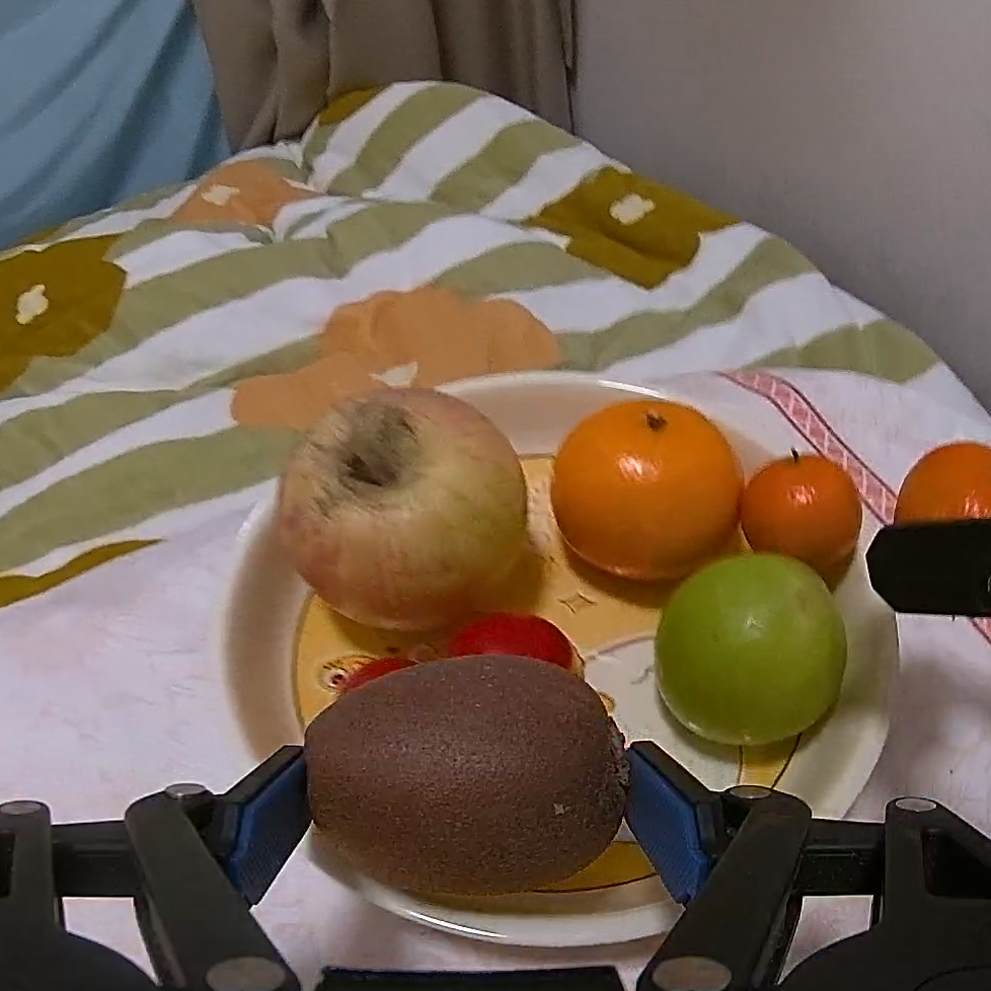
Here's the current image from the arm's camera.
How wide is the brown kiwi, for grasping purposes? Around 2.4in across.
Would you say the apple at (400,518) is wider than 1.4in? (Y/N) Y.
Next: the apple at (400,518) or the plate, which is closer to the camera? The apple is closer to the camera.
